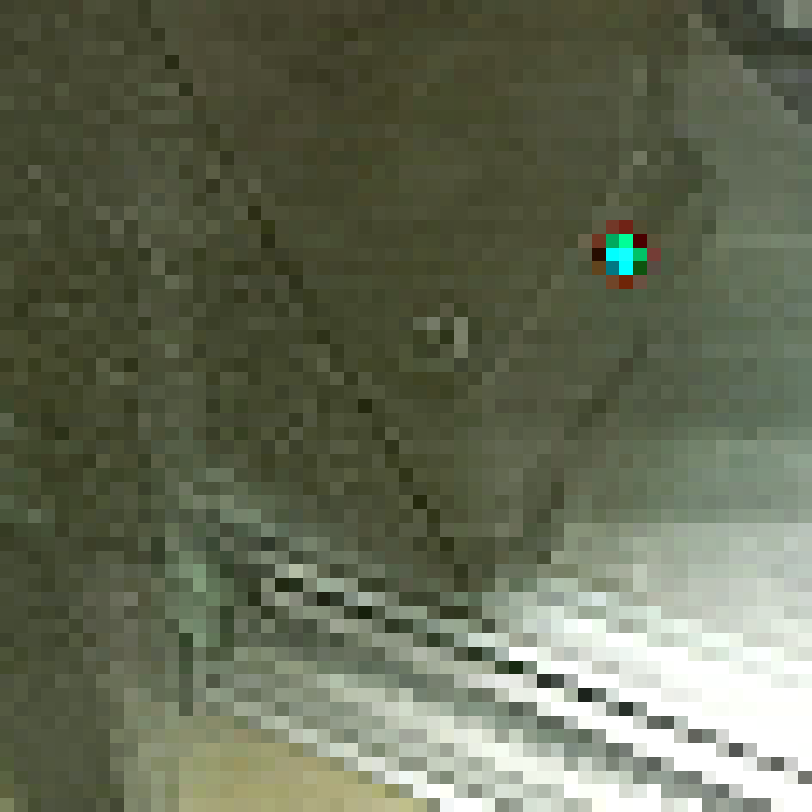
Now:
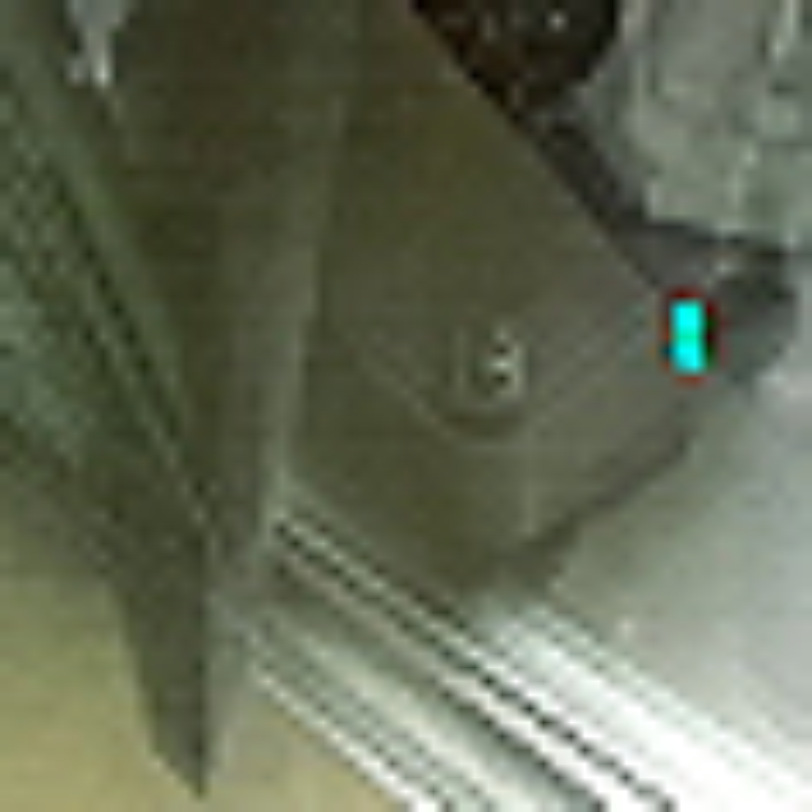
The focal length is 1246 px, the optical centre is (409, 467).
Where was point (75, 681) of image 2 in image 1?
[248, 519]
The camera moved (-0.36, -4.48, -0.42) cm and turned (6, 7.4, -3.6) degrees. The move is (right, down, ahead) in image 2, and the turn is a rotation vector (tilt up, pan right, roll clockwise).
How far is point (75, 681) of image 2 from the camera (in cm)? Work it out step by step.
Same point in image 1: (248, 519)
Lens distortion: small
Corrected for the turn = (248, 519) rotated by (-6, -7.4, 3.6) degrees = (71, 638)
Shift in y = 638 − 681 = -43 px
Pixels from centre = 638 − 467 = 171 px
Depth = (focal length × move down − pixels from centre × move ahead) / shift = (1246 × (-4.48) − 171 × (-0.42)) / (-43) = (-5582.08 − (-71.82)) / (-43) = -5510.26 / (-43) = 128.1 cm
